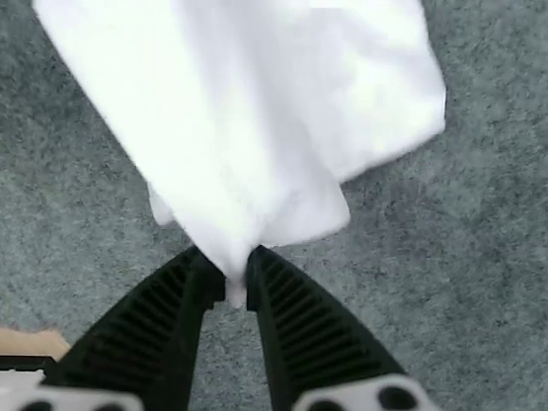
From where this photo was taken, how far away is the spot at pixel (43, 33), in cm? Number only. 18
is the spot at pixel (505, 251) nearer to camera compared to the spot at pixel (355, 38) no
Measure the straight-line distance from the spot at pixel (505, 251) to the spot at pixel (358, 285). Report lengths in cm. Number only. 7
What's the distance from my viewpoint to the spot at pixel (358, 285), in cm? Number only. 24
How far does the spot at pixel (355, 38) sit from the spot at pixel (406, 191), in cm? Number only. 8
